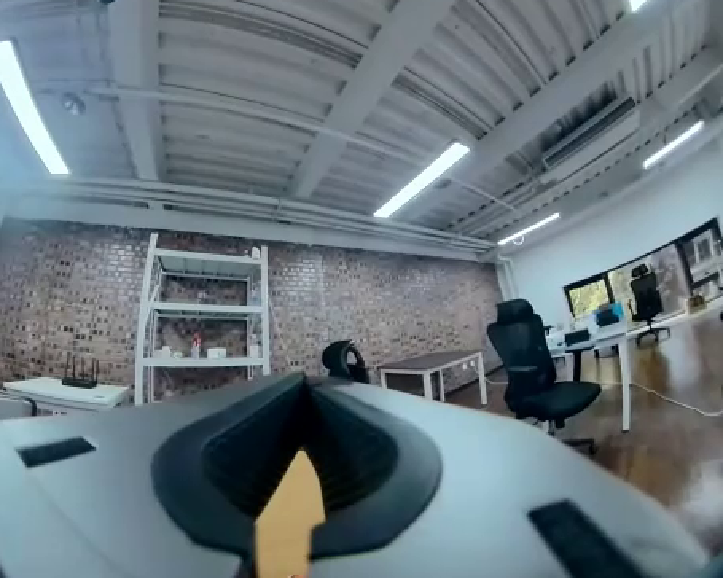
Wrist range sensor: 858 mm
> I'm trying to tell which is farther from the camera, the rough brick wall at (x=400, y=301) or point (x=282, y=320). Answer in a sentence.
Measured from the camera, the farther of the rough brick wall at (x=400, y=301) and point (x=282, y=320) is the rough brick wall at (x=400, y=301).
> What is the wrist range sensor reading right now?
The wrist range sensor reads 858 mm.
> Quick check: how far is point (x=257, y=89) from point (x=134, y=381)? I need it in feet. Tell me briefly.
The distance from point (x=257, y=89) to point (x=134, y=381) is 9.2 ft.
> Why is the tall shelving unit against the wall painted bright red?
The tall shelving unit is actually white, not red.
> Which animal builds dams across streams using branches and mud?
The beaver
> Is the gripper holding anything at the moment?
Nothing that I can clearly see
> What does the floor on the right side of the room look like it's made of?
It looks like shiny brown wood, or something made to look like it.
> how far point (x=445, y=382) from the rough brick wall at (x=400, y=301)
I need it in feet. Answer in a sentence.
From point (x=445, y=382) to the rough brick wall at (x=400, y=301) it is 4.9 ft.
